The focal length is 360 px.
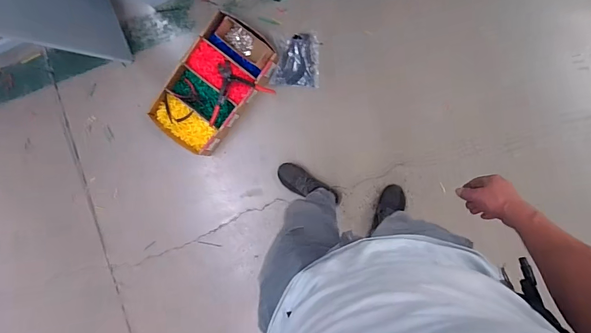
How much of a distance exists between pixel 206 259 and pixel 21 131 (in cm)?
100.0

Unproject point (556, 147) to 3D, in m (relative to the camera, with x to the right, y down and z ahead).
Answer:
(0.944, -0.068, 1.325)

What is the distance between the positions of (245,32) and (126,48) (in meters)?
0.53

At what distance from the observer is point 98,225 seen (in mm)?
1567

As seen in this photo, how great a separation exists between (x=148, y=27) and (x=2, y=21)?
48.5 cm

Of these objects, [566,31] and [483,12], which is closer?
[566,31]

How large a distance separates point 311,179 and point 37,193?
1.24m

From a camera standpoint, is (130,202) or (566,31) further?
(130,202)

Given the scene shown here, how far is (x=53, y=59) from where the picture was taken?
149.7 centimetres

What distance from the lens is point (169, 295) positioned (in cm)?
159.0

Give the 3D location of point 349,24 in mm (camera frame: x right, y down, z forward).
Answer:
(213, -557, 1413)

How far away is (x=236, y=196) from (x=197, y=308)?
567 millimetres

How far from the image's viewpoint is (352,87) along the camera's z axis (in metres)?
1.44

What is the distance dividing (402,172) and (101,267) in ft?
4.45

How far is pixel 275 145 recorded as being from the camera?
1479mm

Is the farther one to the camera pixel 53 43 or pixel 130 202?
pixel 130 202

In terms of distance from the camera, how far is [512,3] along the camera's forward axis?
1.37 metres

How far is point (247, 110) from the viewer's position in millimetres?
1419

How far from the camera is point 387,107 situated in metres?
1.44

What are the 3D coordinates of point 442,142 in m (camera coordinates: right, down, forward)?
(0.578, -0.093, 1.426)

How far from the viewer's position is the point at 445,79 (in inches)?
54.87
